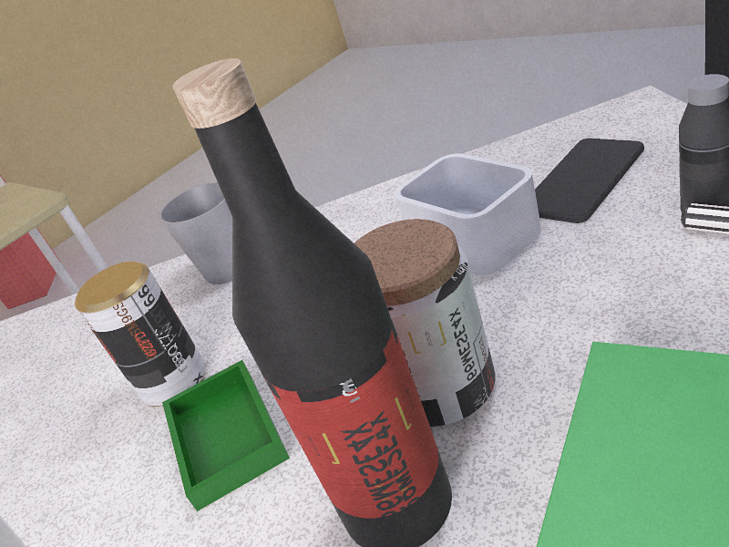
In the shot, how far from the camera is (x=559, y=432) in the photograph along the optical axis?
1.431 ft

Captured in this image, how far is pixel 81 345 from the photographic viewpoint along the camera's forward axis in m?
0.707

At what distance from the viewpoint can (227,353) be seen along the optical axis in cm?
61.8

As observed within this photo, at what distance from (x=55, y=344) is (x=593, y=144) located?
0.646 meters

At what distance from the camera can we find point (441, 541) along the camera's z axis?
398 millimetres

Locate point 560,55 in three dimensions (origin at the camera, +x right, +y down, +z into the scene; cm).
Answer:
(82.7, -91.9, 269.9)

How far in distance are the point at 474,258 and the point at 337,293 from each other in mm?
314

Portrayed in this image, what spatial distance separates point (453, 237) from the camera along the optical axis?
423 mm

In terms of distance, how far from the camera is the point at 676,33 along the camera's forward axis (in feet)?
8.298

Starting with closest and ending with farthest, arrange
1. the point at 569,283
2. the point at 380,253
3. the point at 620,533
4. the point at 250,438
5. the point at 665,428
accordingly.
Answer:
1. the point at 620,533
2. the point at 665,428
3. the point at 380,253
4. the point at 250,438
5. the point at 569,283

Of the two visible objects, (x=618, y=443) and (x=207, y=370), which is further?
(x=207, y=370)

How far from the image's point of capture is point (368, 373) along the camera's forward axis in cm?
32.2

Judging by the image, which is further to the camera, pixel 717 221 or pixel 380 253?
pixel 717 221

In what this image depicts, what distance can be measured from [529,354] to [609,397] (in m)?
0.109

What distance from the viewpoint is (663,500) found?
33.3 cm

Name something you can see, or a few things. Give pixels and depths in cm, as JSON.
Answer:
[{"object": "can", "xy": [140, 331], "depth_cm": 53.3}, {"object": "bottle", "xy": [318, 327], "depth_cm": 29.6}, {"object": "jar", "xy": [434, 315], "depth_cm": 40.8}, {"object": "cup", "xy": [203, 230], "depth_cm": 67.4}]

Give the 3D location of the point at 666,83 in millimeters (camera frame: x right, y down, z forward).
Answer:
(1045, -657, 2216)

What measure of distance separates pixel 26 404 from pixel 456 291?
481mm
